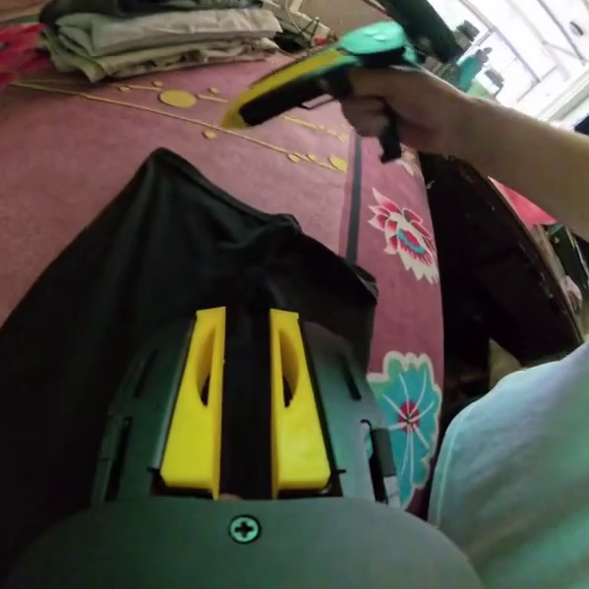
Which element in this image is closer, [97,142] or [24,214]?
[24,214]

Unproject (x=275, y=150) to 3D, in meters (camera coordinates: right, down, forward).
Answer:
(-0.020, -0.192, 0.346)

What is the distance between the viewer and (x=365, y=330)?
279 millimetres

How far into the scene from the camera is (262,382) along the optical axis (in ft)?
0.676

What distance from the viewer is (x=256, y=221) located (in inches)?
10.49

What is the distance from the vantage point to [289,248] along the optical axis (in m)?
0.261

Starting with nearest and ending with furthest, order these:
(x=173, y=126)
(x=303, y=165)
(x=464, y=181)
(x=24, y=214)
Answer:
(x=24, y=214)
(x=173, y=126)
(x=303, y=165)
(x=464, y=181)

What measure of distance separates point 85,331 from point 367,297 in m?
0.260

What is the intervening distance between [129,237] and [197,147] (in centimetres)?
15.5

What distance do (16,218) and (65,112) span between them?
179 mm

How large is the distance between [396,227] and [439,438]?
30.0cm

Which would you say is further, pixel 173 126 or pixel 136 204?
pixel 173 126

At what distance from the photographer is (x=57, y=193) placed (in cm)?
19.2

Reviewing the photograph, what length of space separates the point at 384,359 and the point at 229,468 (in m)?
0.197

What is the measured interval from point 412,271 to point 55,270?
41.9cm

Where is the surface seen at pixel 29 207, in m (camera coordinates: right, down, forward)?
(-0.240, -0.088, 0.174)

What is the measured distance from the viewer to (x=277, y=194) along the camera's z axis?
0.312 metres

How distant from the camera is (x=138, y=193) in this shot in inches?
8.64

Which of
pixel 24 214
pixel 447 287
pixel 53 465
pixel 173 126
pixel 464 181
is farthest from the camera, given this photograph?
pixel 447 287

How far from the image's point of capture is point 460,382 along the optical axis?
128.9 centimetres

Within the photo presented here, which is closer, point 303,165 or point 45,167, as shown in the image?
point 45,167

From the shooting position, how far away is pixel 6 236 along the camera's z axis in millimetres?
155

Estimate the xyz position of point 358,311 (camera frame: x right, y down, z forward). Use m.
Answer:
(0.066, 0.016, 0.282)
